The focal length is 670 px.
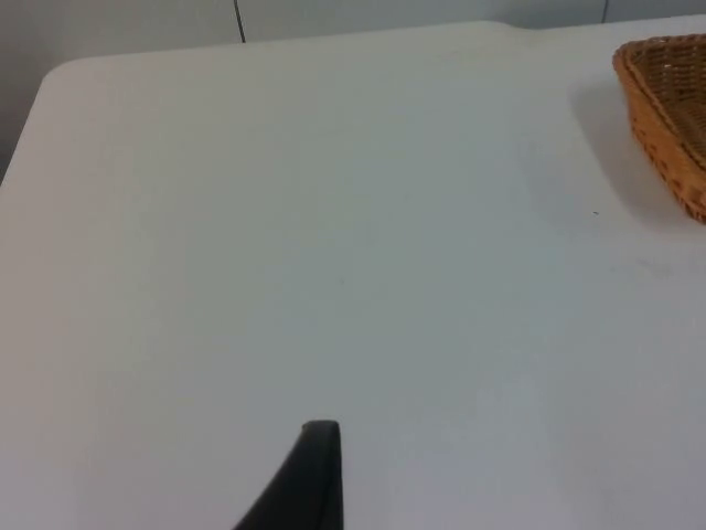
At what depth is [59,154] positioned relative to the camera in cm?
63.0

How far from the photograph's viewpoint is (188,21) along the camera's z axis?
72.3 cm

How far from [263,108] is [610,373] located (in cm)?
40.7

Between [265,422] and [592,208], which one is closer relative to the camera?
[265,422]

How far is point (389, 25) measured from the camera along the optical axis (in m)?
0.748

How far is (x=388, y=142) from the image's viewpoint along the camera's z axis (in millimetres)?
620

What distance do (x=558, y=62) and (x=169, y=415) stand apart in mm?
511

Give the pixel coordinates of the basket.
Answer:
(666, 98)

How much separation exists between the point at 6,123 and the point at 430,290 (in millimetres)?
572

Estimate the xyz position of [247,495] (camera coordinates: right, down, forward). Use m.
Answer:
(-0.065, 0.129, 0.404)

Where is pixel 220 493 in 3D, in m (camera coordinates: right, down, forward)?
(-0.082, 0.128, 0.405)

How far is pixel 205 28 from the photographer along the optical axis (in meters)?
0.730

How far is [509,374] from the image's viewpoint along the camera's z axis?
45.2 centimetres

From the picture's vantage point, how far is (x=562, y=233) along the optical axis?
534mm

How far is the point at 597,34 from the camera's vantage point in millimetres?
719

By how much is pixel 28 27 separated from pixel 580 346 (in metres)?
0.631

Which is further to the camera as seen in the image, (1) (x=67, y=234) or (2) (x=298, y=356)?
(1) (x=67, y=234)

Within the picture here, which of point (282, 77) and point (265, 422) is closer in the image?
point (265, 422)
